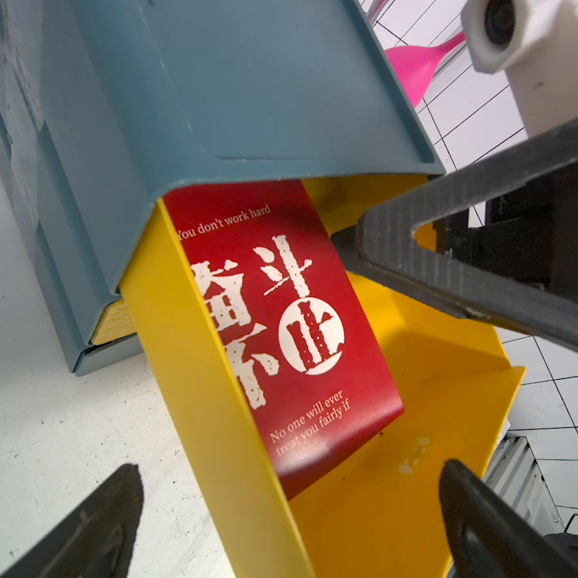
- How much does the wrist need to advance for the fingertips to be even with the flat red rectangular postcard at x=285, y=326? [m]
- 0.058 m more.
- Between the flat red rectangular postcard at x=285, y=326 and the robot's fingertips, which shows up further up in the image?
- In the image, the flat red rectangular postcard at x=285, y=326 appears further up.
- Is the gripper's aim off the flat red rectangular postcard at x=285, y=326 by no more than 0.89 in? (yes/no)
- yes
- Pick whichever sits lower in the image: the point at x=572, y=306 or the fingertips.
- The fingertips are lower in the image.
